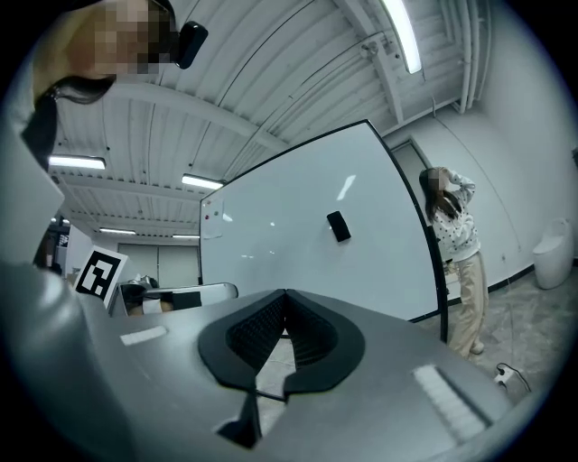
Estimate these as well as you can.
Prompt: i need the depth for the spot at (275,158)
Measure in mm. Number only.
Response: 653

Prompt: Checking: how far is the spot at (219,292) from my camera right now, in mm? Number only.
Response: 150

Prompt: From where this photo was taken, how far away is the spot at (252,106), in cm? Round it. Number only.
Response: 126

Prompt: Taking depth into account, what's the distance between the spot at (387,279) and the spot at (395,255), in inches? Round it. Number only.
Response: 3

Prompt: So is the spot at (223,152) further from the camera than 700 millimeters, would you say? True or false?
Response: True.

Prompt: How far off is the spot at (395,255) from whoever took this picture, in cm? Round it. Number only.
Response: 38

